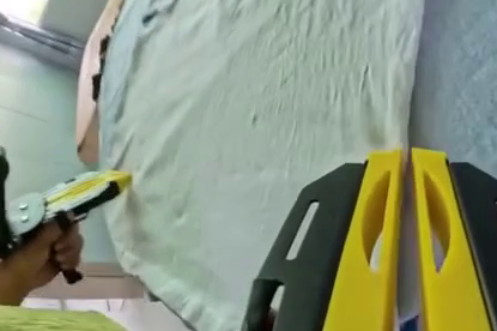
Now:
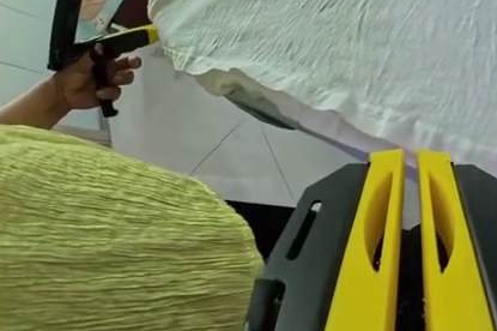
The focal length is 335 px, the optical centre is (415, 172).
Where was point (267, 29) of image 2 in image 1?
[157, 231]
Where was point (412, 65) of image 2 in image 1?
[231, 274]
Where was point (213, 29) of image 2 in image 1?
[131, 225]
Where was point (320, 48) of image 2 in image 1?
[183, 254]
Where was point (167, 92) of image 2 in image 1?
hidden
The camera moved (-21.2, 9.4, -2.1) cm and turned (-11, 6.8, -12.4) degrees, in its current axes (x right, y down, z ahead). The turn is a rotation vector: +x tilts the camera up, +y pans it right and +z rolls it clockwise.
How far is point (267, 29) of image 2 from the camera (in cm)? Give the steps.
Match in image 1: (157, 231)
Lens distortion: too large to triangulate
Estimated depth ≈ 33.6 cm
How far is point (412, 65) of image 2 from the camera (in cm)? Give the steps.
Match in image 1: (231, 274)
Lens distortion: too large to triangulate
Estimated depth ≈ 28.5 cm
